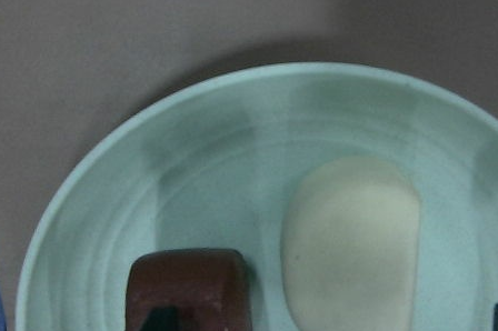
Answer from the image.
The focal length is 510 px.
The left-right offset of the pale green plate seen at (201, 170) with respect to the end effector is 4 cm to the left.
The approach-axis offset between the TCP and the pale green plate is 3 cm.
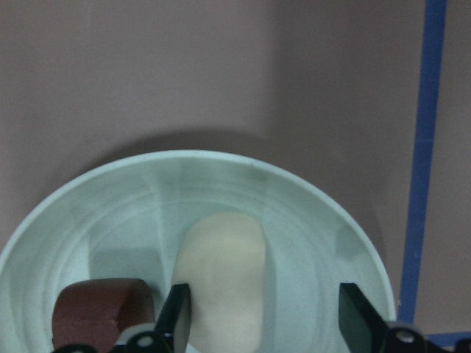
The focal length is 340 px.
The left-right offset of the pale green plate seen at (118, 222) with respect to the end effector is 7 cm to the left.
